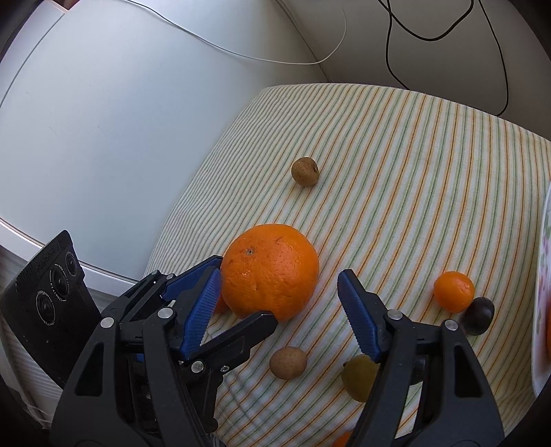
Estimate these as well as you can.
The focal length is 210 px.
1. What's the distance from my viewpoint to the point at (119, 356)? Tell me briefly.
Depth: 1.8 inches.
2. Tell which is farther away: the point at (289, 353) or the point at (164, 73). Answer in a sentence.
The point at (164, 73) is the farther one.
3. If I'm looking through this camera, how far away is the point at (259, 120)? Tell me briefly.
Approximately 10.9 inches.
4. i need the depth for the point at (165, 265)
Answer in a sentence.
I'd say 10.4 inches.
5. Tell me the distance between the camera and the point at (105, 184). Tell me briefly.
Looks like 8.9 inches.
